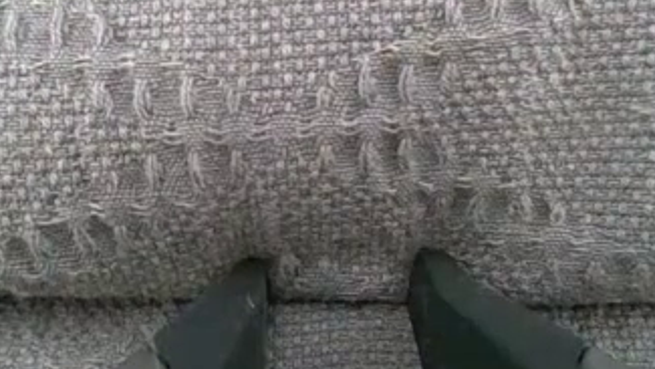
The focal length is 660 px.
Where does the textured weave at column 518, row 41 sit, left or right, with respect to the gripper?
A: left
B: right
B
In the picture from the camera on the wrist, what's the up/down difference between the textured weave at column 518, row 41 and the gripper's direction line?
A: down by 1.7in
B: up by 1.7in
B
